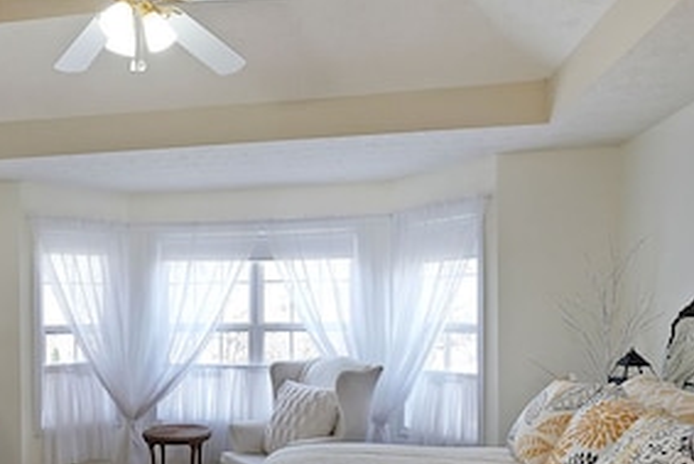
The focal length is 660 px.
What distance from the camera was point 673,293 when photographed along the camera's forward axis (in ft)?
11.8

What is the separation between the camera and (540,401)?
2.89 metres

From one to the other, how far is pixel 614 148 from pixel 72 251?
139 inches

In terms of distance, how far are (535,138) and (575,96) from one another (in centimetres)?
62

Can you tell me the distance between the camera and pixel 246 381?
4.88 metres

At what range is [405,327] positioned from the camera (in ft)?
15.3

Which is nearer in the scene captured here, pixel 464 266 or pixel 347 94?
pixel 347 94

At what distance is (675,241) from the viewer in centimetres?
358

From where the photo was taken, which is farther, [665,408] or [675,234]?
[675,234]

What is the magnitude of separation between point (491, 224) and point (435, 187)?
56cm

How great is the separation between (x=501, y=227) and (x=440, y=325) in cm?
75

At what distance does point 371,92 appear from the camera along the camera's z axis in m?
3.78

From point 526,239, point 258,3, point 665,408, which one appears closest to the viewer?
point 665,408

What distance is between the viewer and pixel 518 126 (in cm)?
376

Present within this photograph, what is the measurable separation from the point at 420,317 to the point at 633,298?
1.25 m

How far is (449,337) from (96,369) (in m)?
2.53

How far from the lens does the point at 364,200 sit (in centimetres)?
500

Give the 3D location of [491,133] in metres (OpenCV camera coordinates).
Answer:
(0.72, -0.49, 3.87)

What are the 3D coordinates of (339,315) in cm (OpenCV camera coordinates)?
(-9, 62, 484)

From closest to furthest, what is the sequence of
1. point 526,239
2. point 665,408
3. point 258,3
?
point 665,408 < point 258,3 < point 526,239

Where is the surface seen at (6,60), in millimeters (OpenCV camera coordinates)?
(-1891, -952, 3483)

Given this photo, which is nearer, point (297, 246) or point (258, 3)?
point (258, 3)

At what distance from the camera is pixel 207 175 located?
449cm
